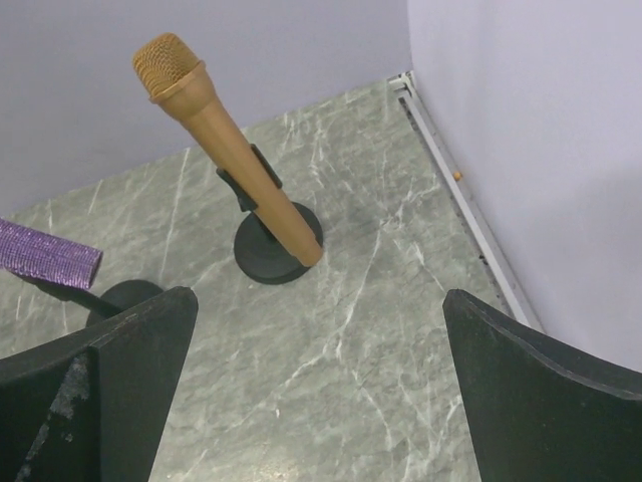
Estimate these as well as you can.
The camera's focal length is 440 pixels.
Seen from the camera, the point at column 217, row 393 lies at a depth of 48.8 cm.
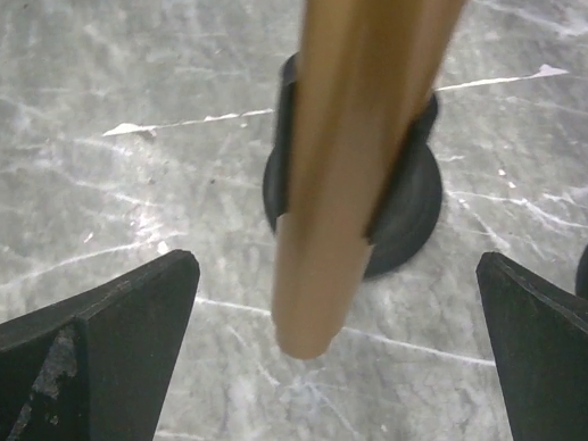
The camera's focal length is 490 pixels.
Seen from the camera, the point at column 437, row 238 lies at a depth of 31.1 cm.
